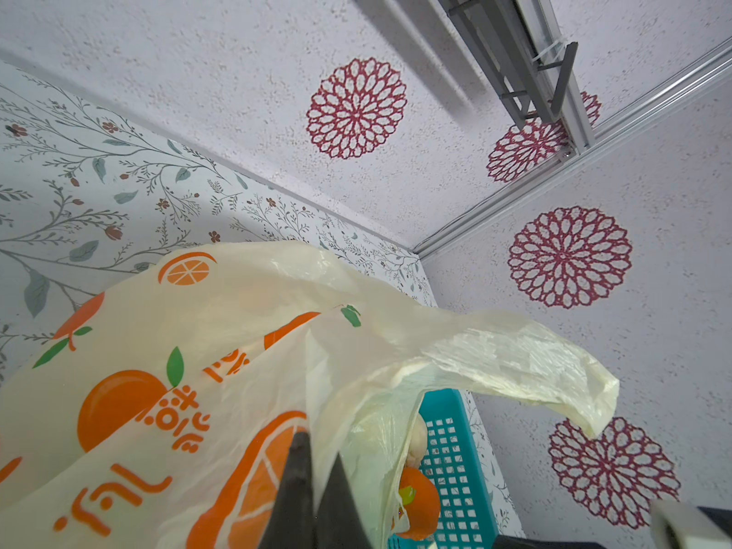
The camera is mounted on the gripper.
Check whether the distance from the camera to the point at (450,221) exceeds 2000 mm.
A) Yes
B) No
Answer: B
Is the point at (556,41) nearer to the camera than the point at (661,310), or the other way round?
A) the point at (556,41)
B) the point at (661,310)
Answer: A
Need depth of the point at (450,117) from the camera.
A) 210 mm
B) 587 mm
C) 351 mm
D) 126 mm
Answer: B
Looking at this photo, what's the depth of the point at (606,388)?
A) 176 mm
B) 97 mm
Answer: A
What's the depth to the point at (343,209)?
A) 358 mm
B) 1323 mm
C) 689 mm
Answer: C
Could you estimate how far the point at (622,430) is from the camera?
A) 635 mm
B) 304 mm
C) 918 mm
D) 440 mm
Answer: A
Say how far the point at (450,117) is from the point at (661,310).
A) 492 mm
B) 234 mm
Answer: A
